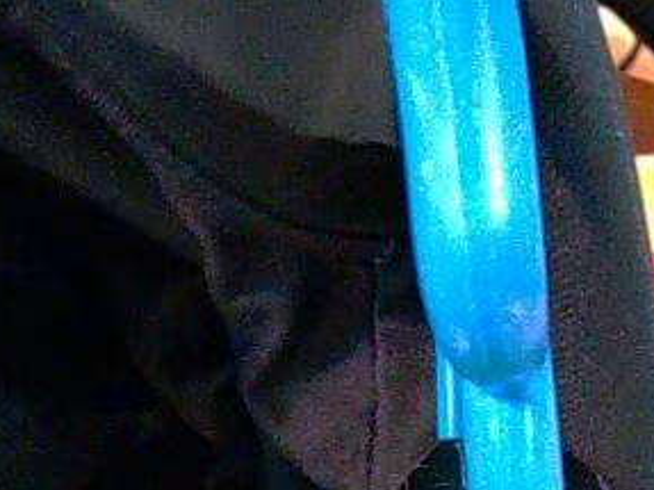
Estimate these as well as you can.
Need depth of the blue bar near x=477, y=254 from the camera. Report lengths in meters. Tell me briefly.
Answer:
Estimated at 0.059 m.
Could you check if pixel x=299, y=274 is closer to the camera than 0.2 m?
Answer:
Yes.
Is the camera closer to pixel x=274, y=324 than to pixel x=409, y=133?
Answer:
No.
